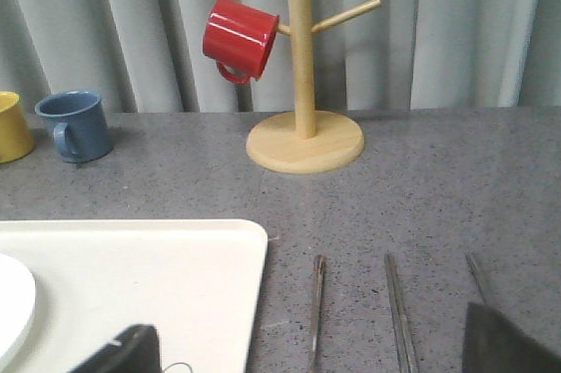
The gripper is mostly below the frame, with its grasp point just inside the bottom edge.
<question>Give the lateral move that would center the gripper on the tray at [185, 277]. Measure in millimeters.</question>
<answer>It comes to 111 millimeters left.</answer>
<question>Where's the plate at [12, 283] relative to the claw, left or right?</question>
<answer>My answer: left.</answer>
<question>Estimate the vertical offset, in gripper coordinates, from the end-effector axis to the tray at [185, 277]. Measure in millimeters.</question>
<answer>The up/down offset of the tray at [185, 277] from the tool axis, in the gripper's frame, is 127 millimeters down.</answer>
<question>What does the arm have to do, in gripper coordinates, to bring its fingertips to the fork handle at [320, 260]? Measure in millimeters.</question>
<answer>Go 9 millimeters right, 117 millimeters down and 304 millimeters forward.</answer>
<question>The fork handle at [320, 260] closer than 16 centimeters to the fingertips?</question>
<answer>no</answer>
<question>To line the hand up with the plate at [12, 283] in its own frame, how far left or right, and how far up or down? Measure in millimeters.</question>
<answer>The alignment correction needed for the plate at [12, 283] in the gripper frame is 253 millimeters left and 126 millimeters down.</answer>
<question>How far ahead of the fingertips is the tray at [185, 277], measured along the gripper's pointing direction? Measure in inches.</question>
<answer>11.4 inches in the pointing direction.</answer>
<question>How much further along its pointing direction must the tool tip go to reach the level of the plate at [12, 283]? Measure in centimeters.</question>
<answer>It's 27.5 centimeters.</answer>
